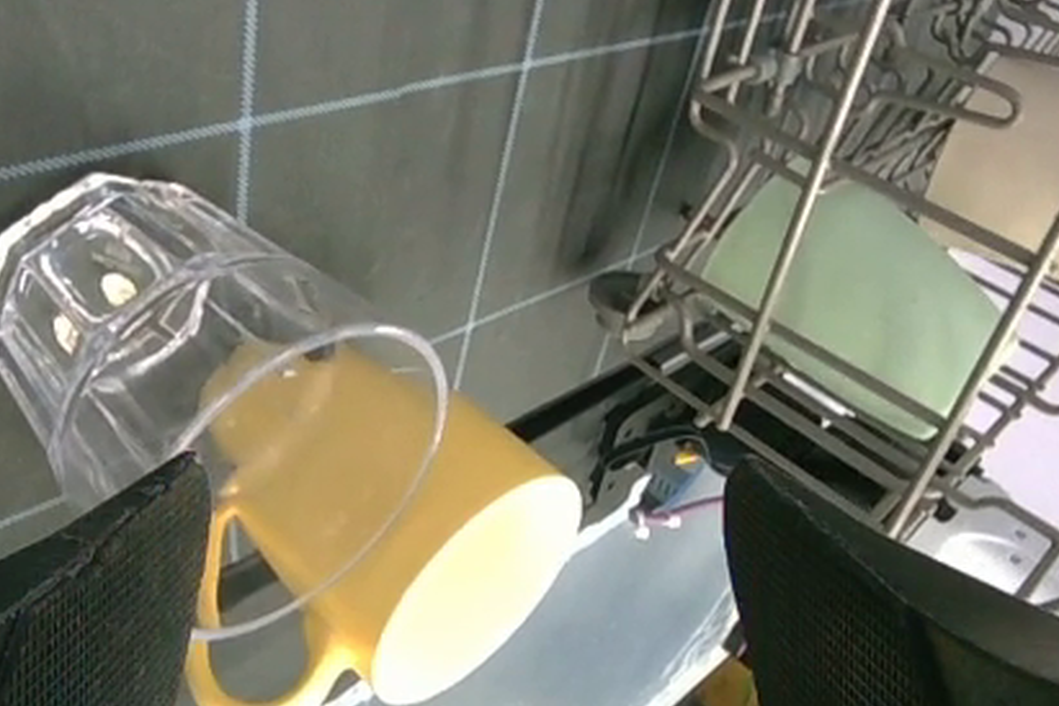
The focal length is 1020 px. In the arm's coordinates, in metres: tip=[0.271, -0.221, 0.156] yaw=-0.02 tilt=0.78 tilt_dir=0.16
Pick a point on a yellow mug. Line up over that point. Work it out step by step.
Yellow mug: pixel (408, 617)
Where the gripper would land: (19, 121)
Gap right in the image ≈ 0.021 m
Gap up in the image ≈ -0.113 m
Image right, in the arm's axes = (cos(yaw), sin(yaw)) = (cos(-0.02), sin(-0.02)) = (1.000, -0.020)
Image up, in the arm's axes = (-sin(yaw), cos(yaw)) = (0.020, 1.000)
Move = gap right · image right + gap up · image up = 0.021 · (1.000, -0.020) + (-0.113) · (0.020, 1.000) = (0.019, -0.113) m
Target = tip + move = (0.271, -0.221) + (0.019, -0.113) = (0.290, -0.334) m
Length of the move = √(0.019² + (-0.113)²) = 0.115 m
Lined up before moving (within 0.02 m)? 0.115 ≥ 0.02, so no
